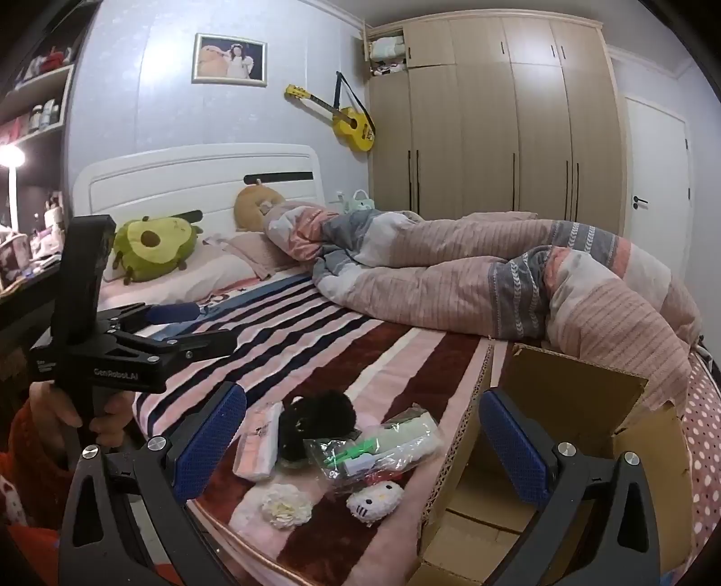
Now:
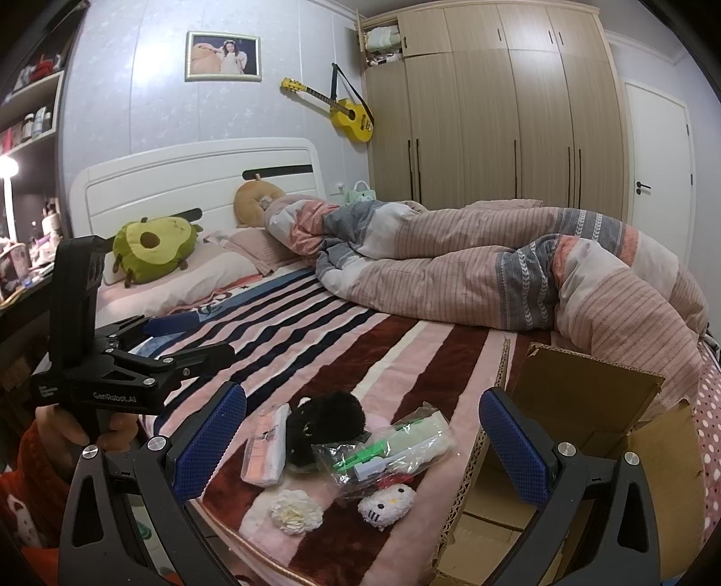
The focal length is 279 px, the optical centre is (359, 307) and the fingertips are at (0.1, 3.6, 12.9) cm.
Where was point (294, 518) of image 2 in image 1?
[284, 511]
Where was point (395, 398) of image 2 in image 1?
[386, 400]
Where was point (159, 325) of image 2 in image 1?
[160, 313]
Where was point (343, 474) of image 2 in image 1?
[333, 469]
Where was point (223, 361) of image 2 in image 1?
[226, 348]
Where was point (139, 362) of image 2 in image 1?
[141, 342]
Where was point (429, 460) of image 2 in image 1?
[418, 458]
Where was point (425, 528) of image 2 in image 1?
[413, 525]
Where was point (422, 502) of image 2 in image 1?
[410, 499]
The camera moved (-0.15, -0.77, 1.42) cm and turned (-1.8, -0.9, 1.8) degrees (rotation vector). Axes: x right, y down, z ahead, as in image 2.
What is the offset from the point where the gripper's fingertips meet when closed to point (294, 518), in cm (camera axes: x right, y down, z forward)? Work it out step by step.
In image 1: (284, 511)
Lens distortion: too large to triangulate
Depth by eye ≈ 21.1 cm
Right of the camera ≈ -6.4 cm
Down from the camera ≈ 20.7 cm
From the fingertips = (right, down, depth) − fingertips = (-6.4, 20.7, 21.1) − (0.1, 3.6, 12.9) = (-6.5, 17.1, 8.2) cm
Is that point where the fingertips would close? no
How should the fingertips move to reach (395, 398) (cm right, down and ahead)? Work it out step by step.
In image 1: (386, 400)
Lens distortion: small
Without the rotation = (386, 400) rotated by (1.8, 0.9, -1.8) degrees = (393, 390)
Shift in y = 390 − 398 = -8 px, too small to triangulate
Depth by eye ≈ 37.7 cm
Right of the camera ≈ 5.1 cm
Down from the camera ≈ 12.8 cm
From the fingertips = (right, down, depth) − fingertips = (5.1, 12.8, 37.7) − (0.1, 3.6, 12.9) = (5.0, 9.2, 24.8) cm
Is that point where the fingertips would close? no
